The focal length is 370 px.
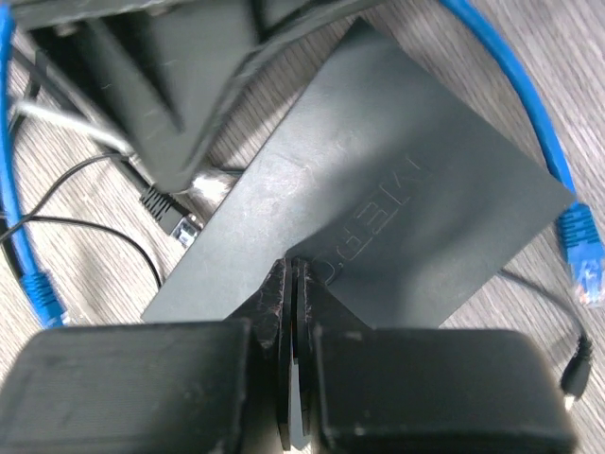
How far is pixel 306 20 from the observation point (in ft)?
0.323

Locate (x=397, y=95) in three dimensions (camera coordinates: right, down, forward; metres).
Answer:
(0.032, -0.045, 0.126)

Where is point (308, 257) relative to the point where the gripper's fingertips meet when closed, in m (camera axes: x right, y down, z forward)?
(0.005, -0.006, -0.004)

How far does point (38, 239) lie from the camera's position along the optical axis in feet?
0.667

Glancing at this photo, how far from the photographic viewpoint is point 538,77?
144 millimetres

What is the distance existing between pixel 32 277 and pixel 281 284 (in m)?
0.156

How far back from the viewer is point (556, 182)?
0.404 feet

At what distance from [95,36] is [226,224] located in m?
0.074

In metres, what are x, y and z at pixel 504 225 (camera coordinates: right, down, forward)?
(0.070, 0.000, 0.129)

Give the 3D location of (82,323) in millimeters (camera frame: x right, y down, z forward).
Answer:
(-127, 56, 210)

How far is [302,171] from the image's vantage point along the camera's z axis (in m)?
0.140

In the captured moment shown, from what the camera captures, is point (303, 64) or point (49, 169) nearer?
point (303, 64)

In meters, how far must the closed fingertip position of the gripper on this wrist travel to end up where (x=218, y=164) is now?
0.066

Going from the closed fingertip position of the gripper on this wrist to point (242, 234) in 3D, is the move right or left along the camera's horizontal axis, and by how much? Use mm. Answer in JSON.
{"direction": "left", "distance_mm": 21}

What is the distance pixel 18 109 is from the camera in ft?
0.611

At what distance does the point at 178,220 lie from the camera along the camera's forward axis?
0.181m

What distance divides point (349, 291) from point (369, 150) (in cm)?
5.4

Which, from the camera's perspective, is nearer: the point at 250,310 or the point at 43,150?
the point at 250,310

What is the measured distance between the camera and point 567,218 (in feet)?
0.493

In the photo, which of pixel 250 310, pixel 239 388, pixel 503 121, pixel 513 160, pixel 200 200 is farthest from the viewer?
pixel 200 200

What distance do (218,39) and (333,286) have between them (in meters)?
0.094

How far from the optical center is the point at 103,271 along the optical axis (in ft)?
0.656

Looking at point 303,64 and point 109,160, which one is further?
point 109,160

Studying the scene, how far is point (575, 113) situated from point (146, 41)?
0.158 metres

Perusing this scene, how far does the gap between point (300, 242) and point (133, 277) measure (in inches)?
4.17

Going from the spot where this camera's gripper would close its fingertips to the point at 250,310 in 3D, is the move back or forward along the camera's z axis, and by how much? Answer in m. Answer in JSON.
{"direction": "back", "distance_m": 0.057}

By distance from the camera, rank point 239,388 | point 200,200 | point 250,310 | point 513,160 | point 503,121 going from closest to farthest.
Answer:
1. point 239,388
2. point 250,310
3. point 513,160
4. point 503,121
5. point 200,200
